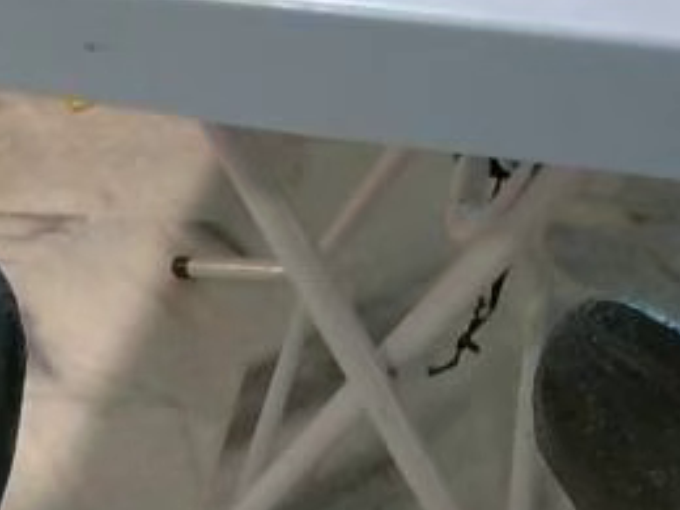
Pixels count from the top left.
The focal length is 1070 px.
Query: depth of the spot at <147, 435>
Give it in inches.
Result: 41 inches
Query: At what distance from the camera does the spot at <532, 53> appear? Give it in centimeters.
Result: 27 centimeters
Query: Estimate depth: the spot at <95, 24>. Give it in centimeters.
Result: 29 centimeters
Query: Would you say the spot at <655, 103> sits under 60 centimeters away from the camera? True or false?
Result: true
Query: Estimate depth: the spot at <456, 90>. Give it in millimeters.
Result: 276 millimeters
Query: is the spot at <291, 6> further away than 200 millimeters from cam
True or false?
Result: true
